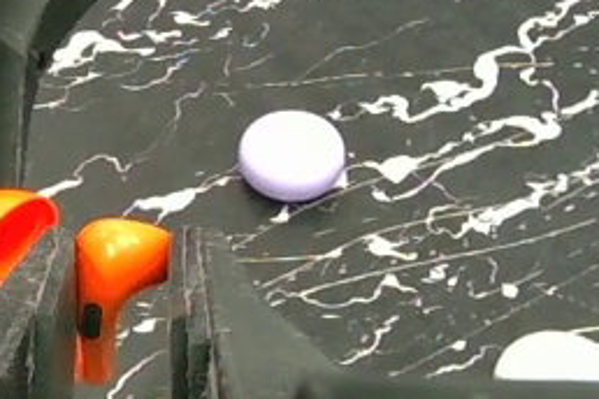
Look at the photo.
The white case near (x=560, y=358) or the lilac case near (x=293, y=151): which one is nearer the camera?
The white case sits closer.
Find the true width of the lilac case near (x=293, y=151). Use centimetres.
Maybe 5.0 cm.
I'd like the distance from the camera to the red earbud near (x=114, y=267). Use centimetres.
Approximately 14.0 cm.
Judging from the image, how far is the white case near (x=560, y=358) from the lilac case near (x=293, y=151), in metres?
0.142 m
